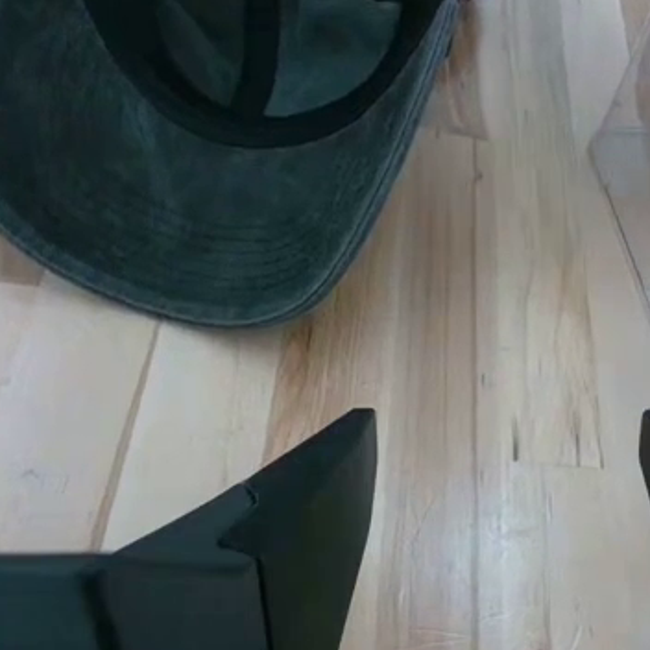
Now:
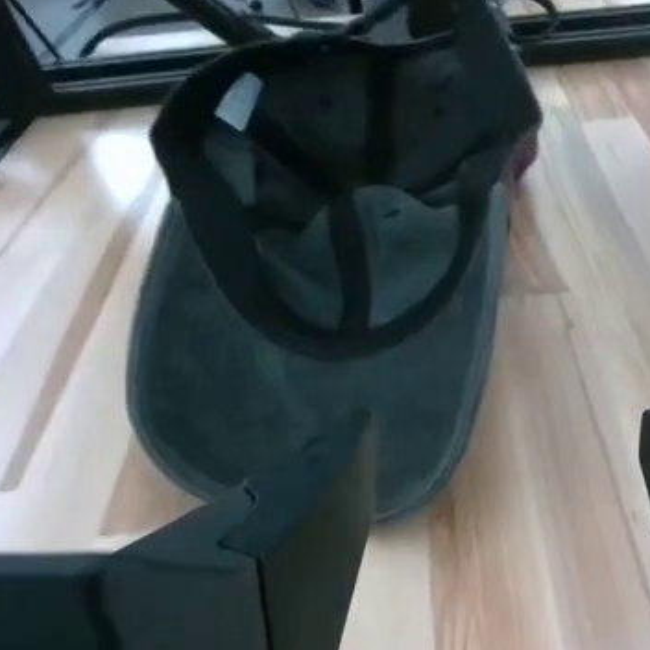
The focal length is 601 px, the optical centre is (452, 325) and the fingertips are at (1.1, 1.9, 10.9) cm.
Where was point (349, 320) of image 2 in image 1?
[243, 100]
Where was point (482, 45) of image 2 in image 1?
out of view
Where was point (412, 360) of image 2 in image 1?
[305, 168]
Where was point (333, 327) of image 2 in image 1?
[222, 103]
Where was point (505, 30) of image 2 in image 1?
out of view
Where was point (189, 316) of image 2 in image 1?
[41, 33]
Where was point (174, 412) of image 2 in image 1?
[6, 147]
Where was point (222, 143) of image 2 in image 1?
out of view
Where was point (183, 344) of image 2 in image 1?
[29, 66]
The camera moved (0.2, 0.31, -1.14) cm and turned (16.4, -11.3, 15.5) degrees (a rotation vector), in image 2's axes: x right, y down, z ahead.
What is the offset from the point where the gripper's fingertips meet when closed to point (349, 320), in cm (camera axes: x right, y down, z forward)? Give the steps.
Same point in image 1: (243, 100)
Lens distortion: small
Without the rotation = (243, 100) rotated by (-16.4, 11.3, -15.5) degrees = (350, 328)
Parallax in y = 328 − 320 = 8 px, too small to triangulate
Depth ≈ 30.0 cm
Right of the camera = (x − centre x) × depth ÷ focal length = (349 − 452) × 30.0 ÷ 601 = -5.1 cm
Down from the camera = (y − centre y) × depth ÷ focal length = (320 − 325) × 30.0 ÷ 601 = -0.2 cm
Offset = (right, down, depth) − fingertips = (-5.1, -0.2, 30.0) − (1.1, 1.9, 10.9) = (-6.2, -2.1, 19.1) cm
Would closing now pinch that exact spot? no
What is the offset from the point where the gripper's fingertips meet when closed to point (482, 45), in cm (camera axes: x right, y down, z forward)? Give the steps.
Same point in image 1: out of view, so can't triangulate
Depth ≈ 30.6 cm
Right of the camera ≈ 1.6 cm
Down from the camera ≈ -14.4 cm
Offset = (right, down, depth) − fingertips = (1.6, -14.4, 30.6) − (1.1, 1.9, 10.9) = (0.5, -16.3, 19.7) cm
Would closing now pinch that exact spot? no
